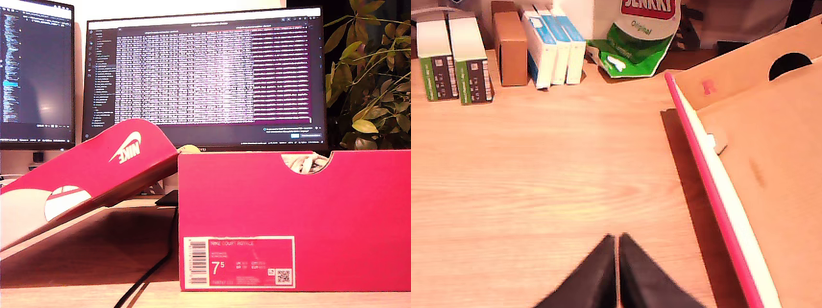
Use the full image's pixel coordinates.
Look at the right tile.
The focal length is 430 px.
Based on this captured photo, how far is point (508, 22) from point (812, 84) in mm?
350

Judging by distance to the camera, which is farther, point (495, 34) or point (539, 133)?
point (495, 34)

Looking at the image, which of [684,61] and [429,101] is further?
[684,61]

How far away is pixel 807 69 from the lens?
38.3 centimetres

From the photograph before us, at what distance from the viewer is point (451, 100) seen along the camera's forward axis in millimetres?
464

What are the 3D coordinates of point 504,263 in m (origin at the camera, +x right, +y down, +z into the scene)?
(-0.074, 0.072, 0.284)

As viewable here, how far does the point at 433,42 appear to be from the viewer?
46.3 cm

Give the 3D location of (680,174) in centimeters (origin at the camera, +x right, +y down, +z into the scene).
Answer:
(5.5, 1.8, 37.8)

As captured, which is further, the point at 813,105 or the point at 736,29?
the point at 736,29

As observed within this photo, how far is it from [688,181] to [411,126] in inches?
10.52

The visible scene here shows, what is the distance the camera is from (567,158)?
389 mm

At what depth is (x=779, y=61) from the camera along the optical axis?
0.391 meters

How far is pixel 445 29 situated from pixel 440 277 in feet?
1.086

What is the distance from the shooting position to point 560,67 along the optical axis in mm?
503

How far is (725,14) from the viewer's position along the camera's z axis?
2.051 feet

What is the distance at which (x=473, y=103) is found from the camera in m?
0.462

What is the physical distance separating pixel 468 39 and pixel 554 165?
20.2cm
